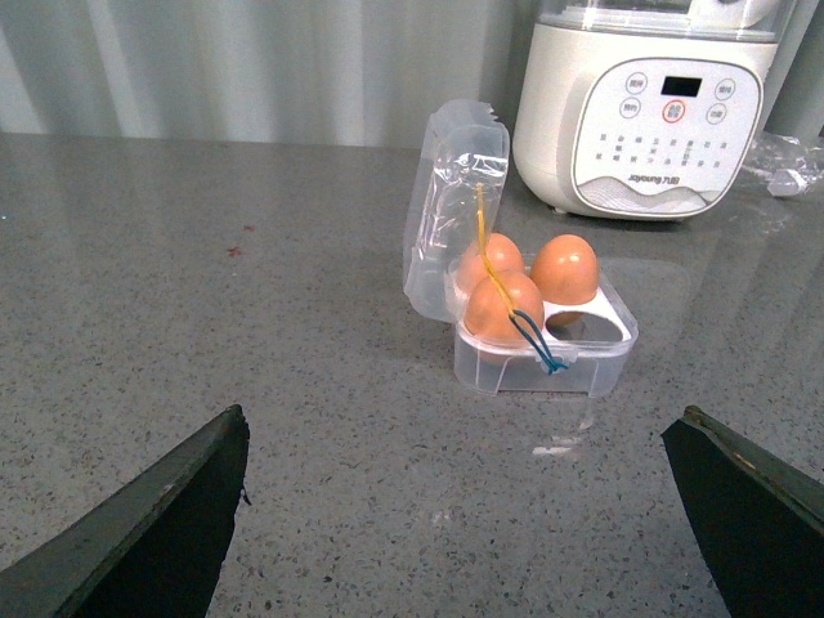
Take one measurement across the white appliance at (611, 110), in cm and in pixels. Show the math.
Real span: about 20.9 cm
Edge pixels: (519, 110), (760, 110)
Apparent span = 760 - 519 = 241 px
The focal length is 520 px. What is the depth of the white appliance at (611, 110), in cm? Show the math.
Distance = focal length * real span / apparent span = 520 * 20.9 / 241 = 45.1 cm
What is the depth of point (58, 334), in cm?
31.2
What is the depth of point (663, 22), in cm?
42.1
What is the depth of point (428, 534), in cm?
20.7
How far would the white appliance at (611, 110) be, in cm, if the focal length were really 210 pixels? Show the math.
Distance = focal length * real span / apparent span = 210 * 20.9 / 241 = 18.2 cm
